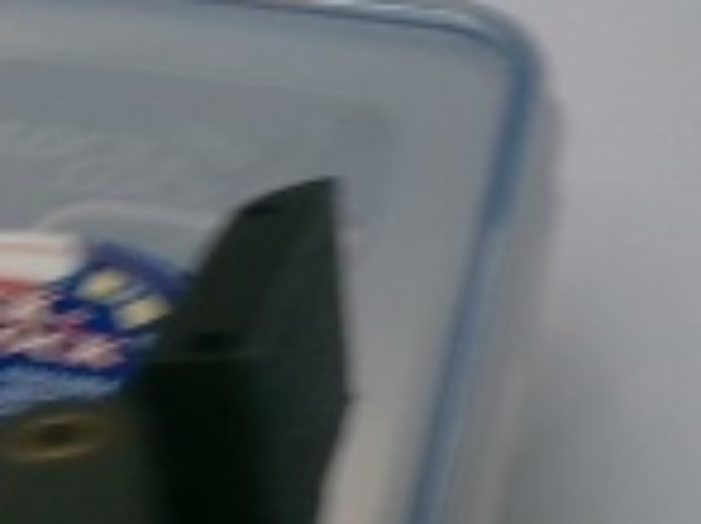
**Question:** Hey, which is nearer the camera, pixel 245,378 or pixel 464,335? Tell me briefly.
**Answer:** Looks like pixel 245,378.

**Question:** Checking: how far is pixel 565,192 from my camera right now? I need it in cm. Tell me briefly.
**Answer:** About 24.5 cm.

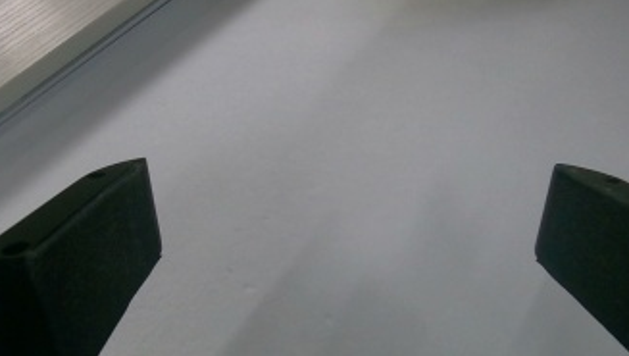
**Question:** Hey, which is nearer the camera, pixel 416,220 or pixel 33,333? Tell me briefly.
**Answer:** Looks like pixel 33,333.

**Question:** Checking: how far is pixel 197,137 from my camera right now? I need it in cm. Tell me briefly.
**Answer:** About 17.6 cm.

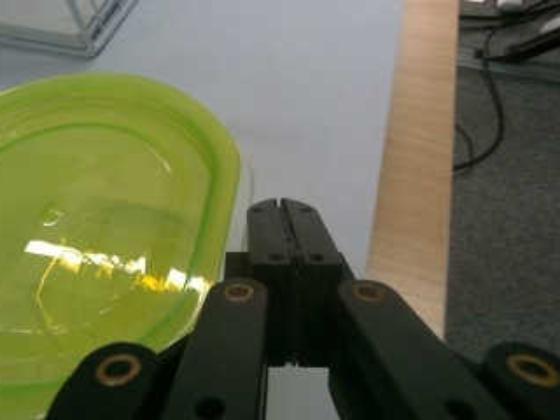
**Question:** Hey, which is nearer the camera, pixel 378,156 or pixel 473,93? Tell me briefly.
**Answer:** Looks like pixel 378,156.

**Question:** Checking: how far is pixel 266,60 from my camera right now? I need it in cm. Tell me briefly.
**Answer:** About 22.2 cm.

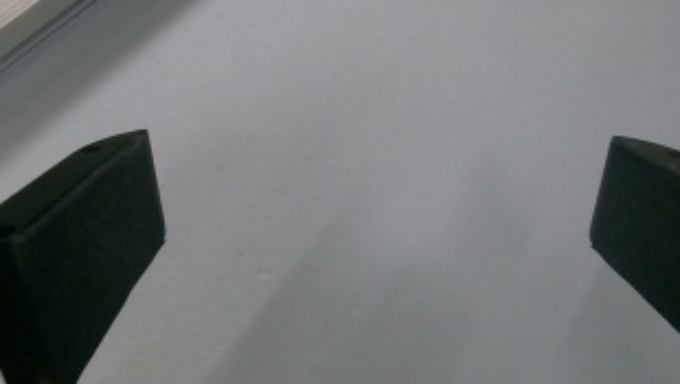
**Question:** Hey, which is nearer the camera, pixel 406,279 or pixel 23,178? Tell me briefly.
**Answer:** Looks like pixel 406,279.

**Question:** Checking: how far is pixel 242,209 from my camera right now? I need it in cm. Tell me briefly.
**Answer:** About 15.1 cm.

